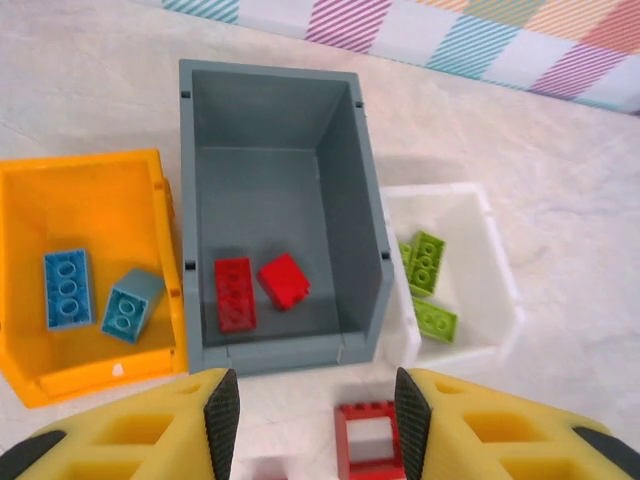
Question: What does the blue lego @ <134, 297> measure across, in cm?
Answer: Something like 3.6 cm.

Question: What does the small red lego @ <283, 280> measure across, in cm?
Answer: Something like 3.6 cm.

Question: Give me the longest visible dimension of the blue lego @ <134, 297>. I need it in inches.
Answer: I make the blue lego @ <134, 297> about 2.4 in.

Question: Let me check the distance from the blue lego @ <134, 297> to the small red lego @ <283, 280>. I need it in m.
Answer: My estimate is 0.125 m.

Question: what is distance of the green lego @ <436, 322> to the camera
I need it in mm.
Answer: Its depth is about 401 mm.

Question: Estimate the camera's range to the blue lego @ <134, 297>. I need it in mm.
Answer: That's 323 mm.

